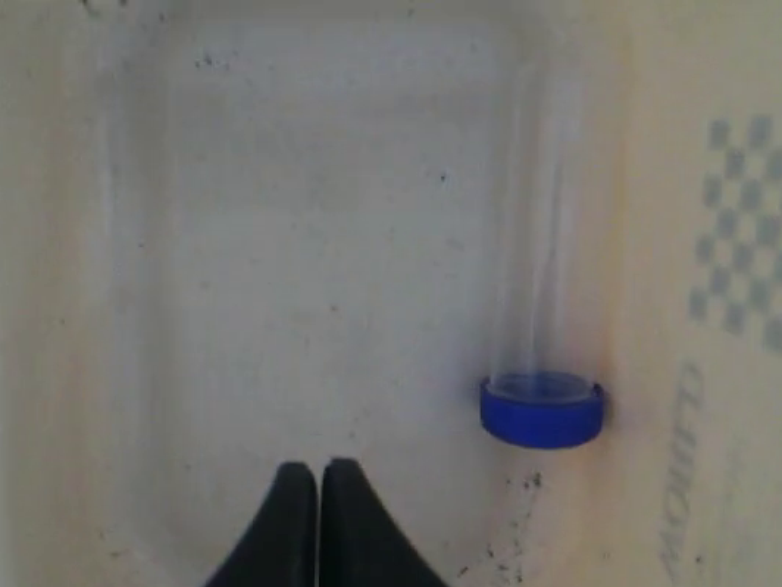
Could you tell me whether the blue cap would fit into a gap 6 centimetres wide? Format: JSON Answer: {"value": true}
